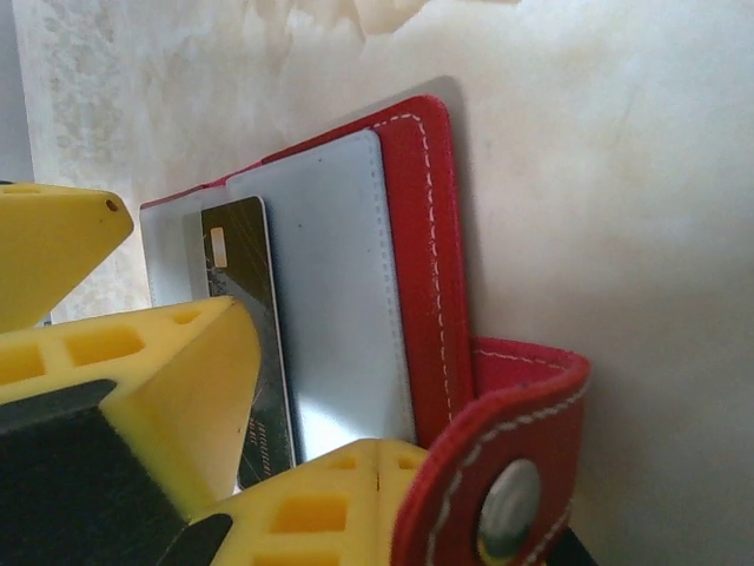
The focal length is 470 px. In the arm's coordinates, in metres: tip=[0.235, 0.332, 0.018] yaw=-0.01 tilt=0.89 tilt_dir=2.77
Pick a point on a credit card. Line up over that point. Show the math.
Credit card: at (233, 226)
Where the gripper would land: (380, 463)
Error right in the picture ≈ -0.053 m
Error up in the picture ≈ 0.046 m
Picture right, in the arm's axes = (cos(yaw), sin(yaw)) = (cos(-0.01), sin(-0.01)) = (1.000, -0.010)
Picture up, in the arm's axes = (-sin(yaw), cos(yaw)) = (0.010, 1.000)
Move = error right · picture right + error up · picture up = -0.053 · (1.000, -0.010) + 0.046 · (0.010, 1.000) = (-0.053, 0.047) m
New position = tip + move = (0.235, 0.332) + (-0.053, 0.047) = (0.182, 0.379) m
Distance to move = √((-0.053)² + 0.047²) = 0.071 m
Lined up before the move (within 0.02 m)? 0.071 ≥ 0.02, so no
